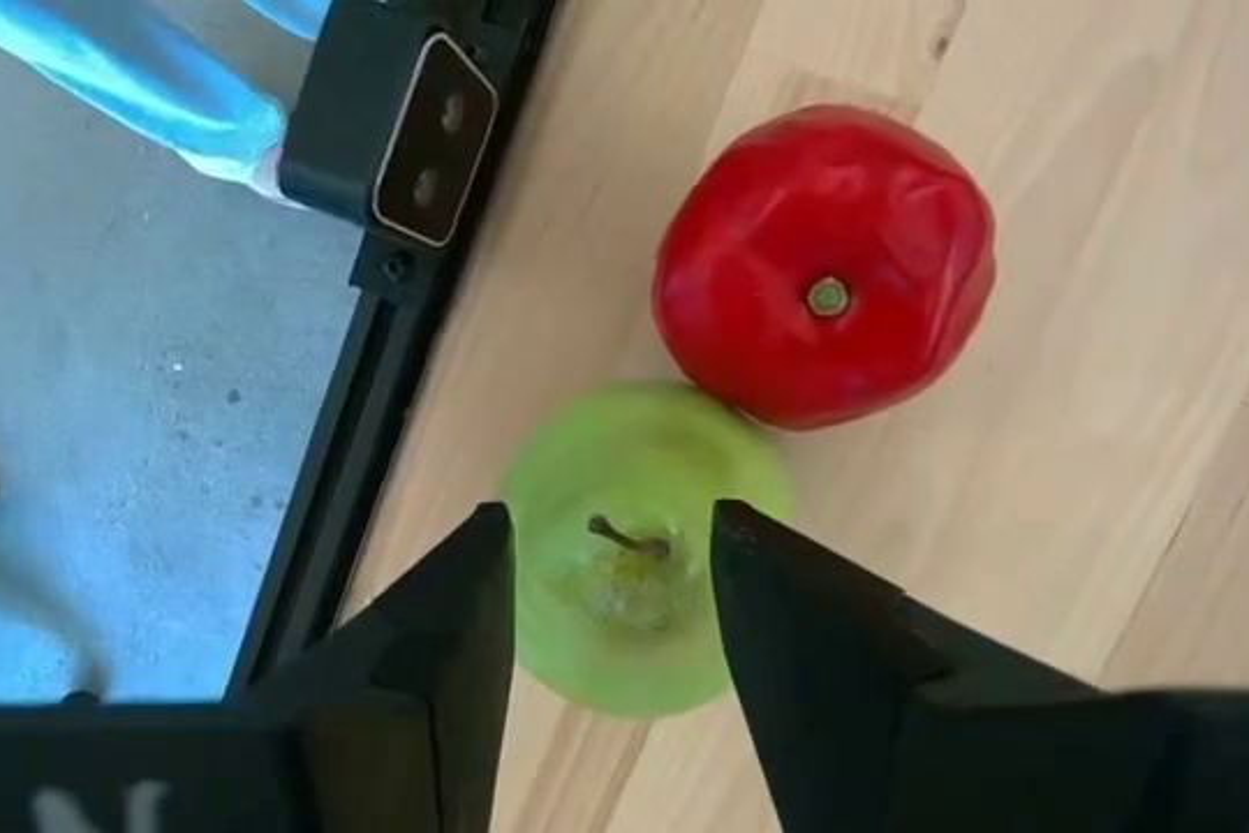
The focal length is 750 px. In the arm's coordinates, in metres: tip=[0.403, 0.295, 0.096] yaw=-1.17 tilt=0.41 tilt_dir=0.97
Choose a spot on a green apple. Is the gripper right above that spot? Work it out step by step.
Green apple: at (641, 660)
Spot straight below the gripper: (620, 526)
Error right in the image ~ 0.003 m
Error up in the image ~ -0.027 m
Image right, in the arm's axes = (cos(yaw), sin(yaw)) = (cos(-1.17), sin(-1.17)) = (0.390, -0.921)
Image up, in the arm's axes = (-sin(yaw), cos(yaw)) = (0.921, 0.390)
Move = error right * image right + error up * image up = 0.003 * (0.390, -0.921) + (-0.027) * (0.921, 0.390) = (-0.024, -0.013) m
Goal = tip + move = (0.403, 0.295) + (-0.024, -0.013) = (0.379, 0.282) m
Length of the move = sqrt((-0.024)**2 + (-0.013)**2) = 0.027 m
Lined up (within 0.02 m)? 0.027 >= 0.02, so no
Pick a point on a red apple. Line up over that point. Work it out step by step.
Red apple: at (829, 264)
Spot straight below the gripper: (620, 526)
Error right in the image ~ 0.036 m
Error up in the image ~ 0.047 m
Image right, in the arm's axes = (cos(yaw), sin(yaw)) = (cos(-1.17), sin(-1.17)) = (0.390, -0.921)
Image up, in the arm's axes = (-sin(yaw), cos(yaw)) = (0.921, 0.390)
Move = error right * image right + error up * image up = 0.036 * (0.390, -0.921) + 0.047 * (0.921, 0.390) = (0.057, -0.015) m
Goal = tip + move = (0.403, 0.295) + (0.057, -0.015) = (0.460, 0.280) m
Length of the move = sqrt(0.057**2 + (-0.015)**2) = 0.059 m
Lined up already (within 0.02 m)? 0.059 >= 0.02, so no
